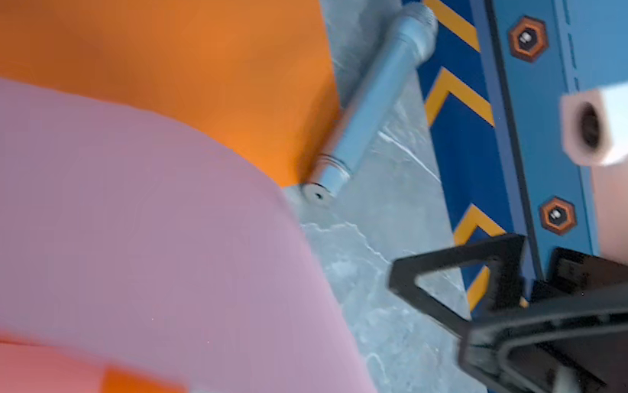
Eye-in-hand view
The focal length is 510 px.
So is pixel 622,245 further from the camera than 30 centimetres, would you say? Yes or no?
No.

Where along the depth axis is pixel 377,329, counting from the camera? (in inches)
It's about 17.5 inches away.

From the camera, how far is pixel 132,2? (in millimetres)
It's about 299 millimetres away.

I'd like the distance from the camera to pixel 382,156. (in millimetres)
Approximately 478 millimetres.

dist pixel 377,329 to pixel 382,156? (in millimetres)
They're about 148 millimetres apart.

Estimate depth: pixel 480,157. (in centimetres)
Pixel 480,157 sits about 61.5 centimetres away.

